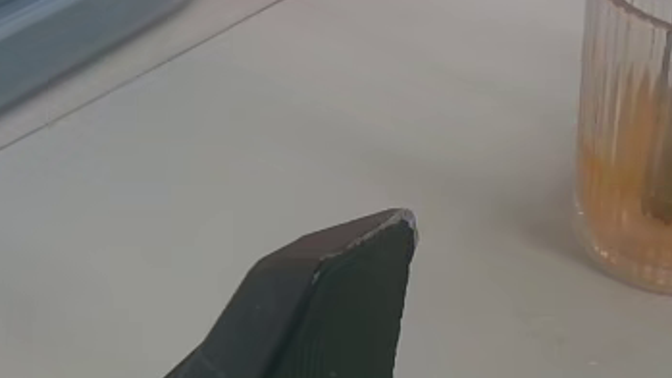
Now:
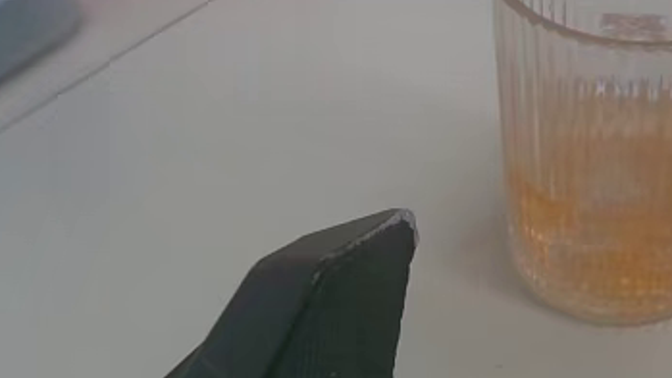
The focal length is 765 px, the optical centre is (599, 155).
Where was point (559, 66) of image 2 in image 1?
[638, 49]
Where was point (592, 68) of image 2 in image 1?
[667, 53]
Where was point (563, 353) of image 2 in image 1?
[614, 317]
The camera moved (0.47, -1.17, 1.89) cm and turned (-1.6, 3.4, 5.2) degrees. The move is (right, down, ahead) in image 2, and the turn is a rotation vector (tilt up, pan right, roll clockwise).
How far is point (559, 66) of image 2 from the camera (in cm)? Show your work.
Same point in image 1: (638, 49)
Lens distortion: small
Without the rotation = (638, 49) rotated by (1.6, -3.4, -5.2) degrees = (582, 26)
Shift in y = 26 - 66 = -40 px
Pixels from centre = 26 - 155 = -129 px
Depth = (focal length · move down - pixels from centre · move ahead) / shift = (765 · (-1.17) - (-129) · 1.89) / (-40) = (-895.05 - (-243.81)) / (-40) = -651.24 / (-40) = 16.3 cm
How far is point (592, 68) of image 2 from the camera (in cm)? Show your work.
Same point in image 1: (667, 53)
Lens distortion: small
Without the rotation = (667, 53) rotated by (1.6, -3.4, -5.2) degrees = (611, 28)
Shift in y = 28 - 68 = -40 px
Pixels from centre = 28 - 155 = -127 px
Depth = (focal length · move down - pixels from centre · move ahead) / shift = (765 · (-1.17) - (-127) · 1.89) / (-40) = (-895.05 - (-240.03)) / (-40) = -655.02 / (-40) = 16.4 cm
